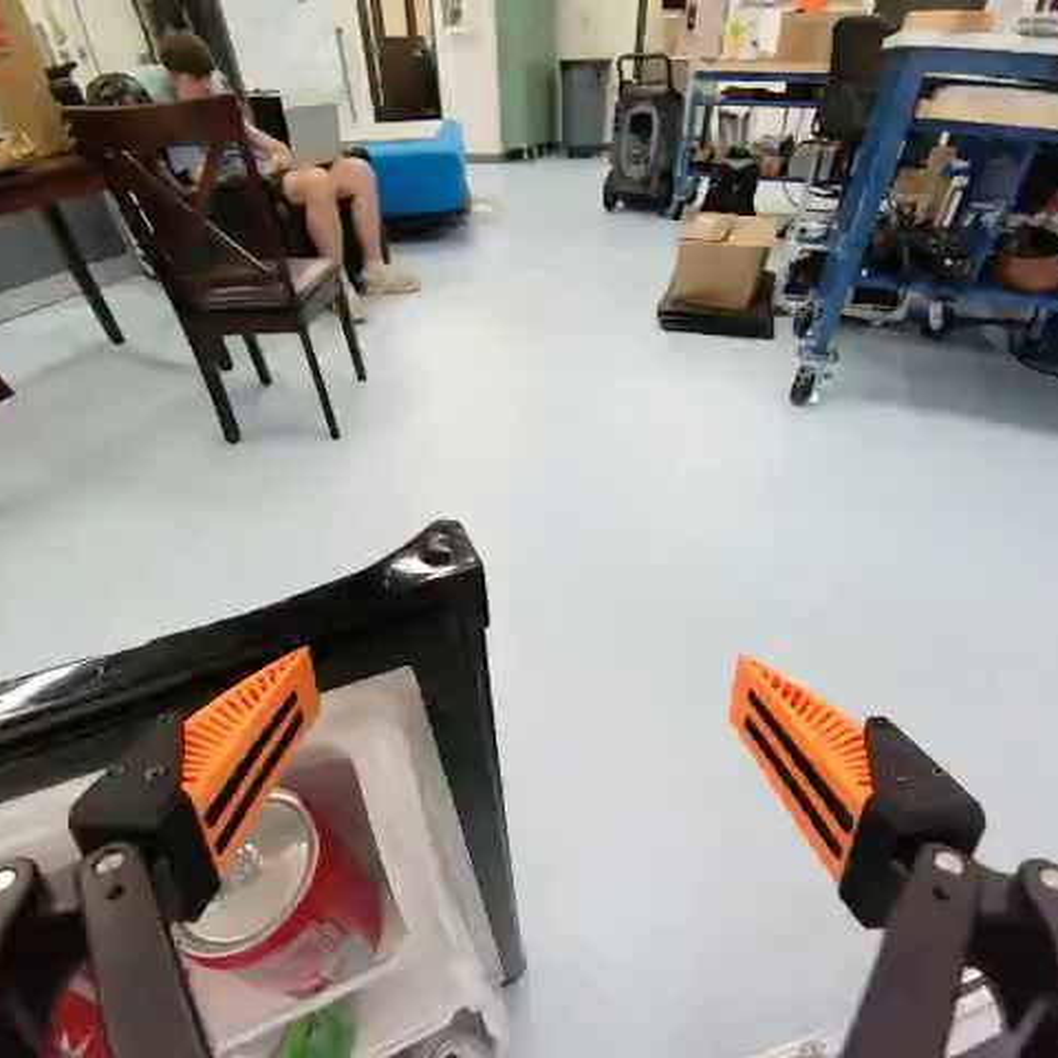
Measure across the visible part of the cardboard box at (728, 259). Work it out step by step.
Actual span ~ 38.6 cm
Opposite edges: (677, 251), (764, 266)
Span in pixels = sqrt((764 - 677)**2 + (266 - 251)**2) = 88 px
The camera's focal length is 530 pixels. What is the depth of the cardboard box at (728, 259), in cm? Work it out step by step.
Distance from the camera = focal length * actual span / span in pixels = 530 * 38.6 / 88 = 232.5 cm
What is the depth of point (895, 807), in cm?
11.1
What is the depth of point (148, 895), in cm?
9.6
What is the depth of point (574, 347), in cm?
227.2
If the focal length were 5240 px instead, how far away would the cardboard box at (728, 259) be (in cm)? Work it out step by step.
Distance from the camera = focal length * actual span / span in pixels = 5240 * 38.6 / 88 = 2298.5 cm
